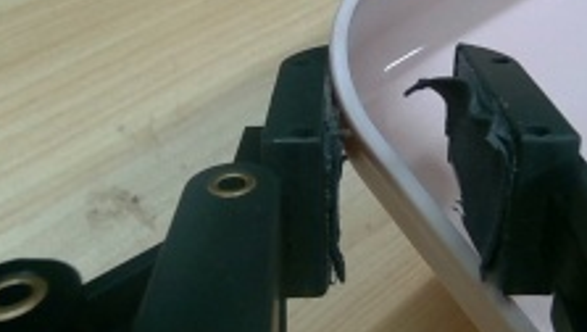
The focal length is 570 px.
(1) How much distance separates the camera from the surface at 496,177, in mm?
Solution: 84
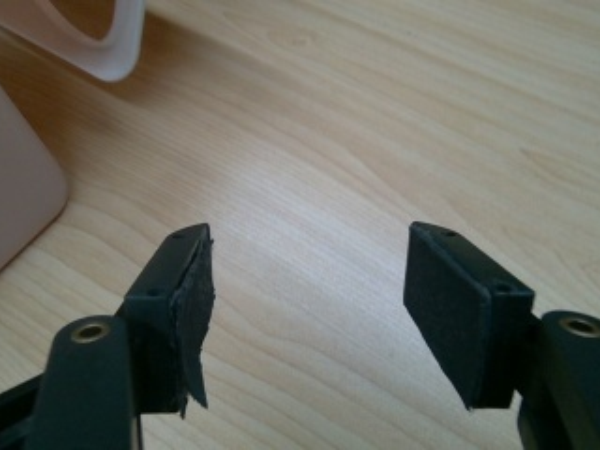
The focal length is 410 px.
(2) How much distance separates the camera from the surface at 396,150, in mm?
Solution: 238
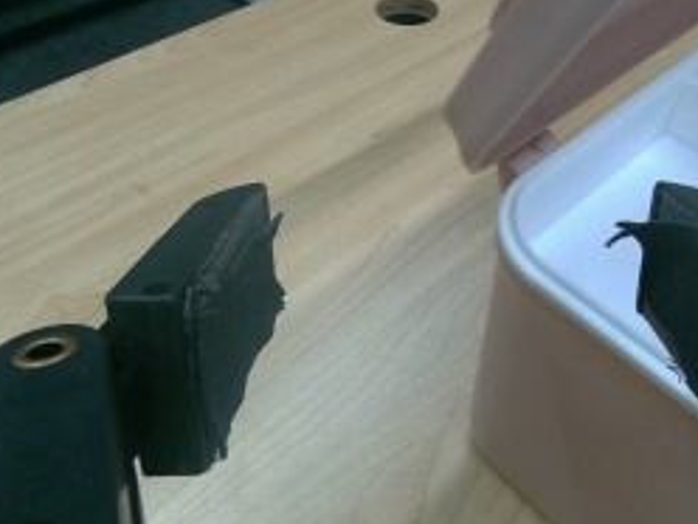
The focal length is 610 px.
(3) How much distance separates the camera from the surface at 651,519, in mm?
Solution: 169
